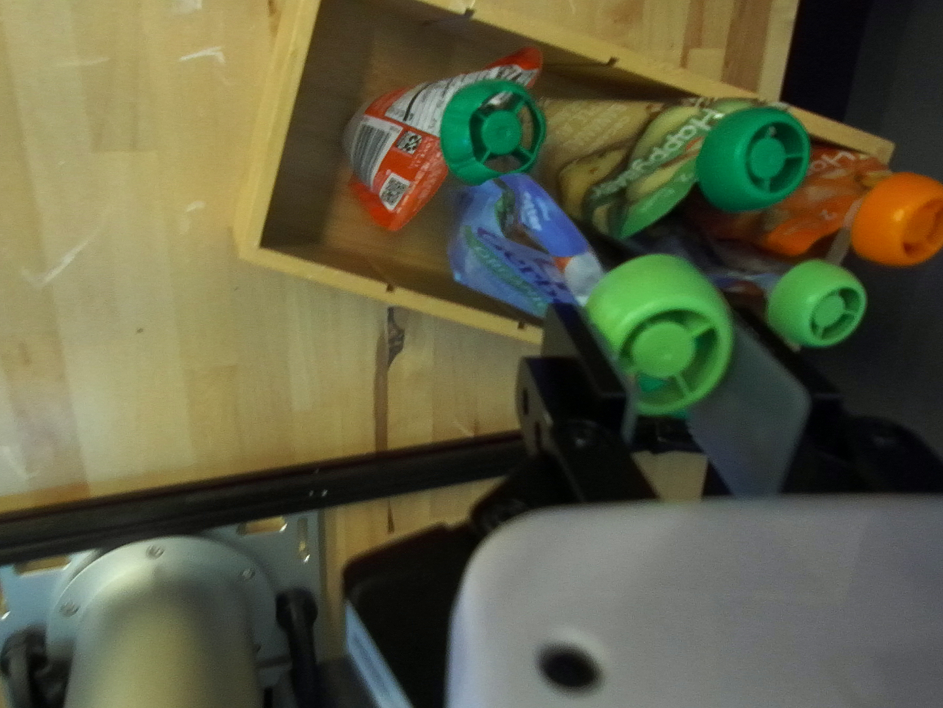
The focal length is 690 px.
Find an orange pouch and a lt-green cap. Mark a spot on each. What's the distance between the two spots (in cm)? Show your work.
Orange pouch: at (393, 151), depth ≈ 26.0 cm
Lt-green cap: at (816, 303), depth ≈ 25.0 cm
Difference in the image plane ≈ 16.4 cm
Depth difference = 26.0 − 25.0 = 1.0 cm
Distance = √(difference in the image plane² + depth difference²) = √(16.4² + 1.0²) = 16.4 cm
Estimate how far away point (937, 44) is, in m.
0.46
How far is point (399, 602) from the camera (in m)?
0.10
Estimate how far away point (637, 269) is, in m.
0.15
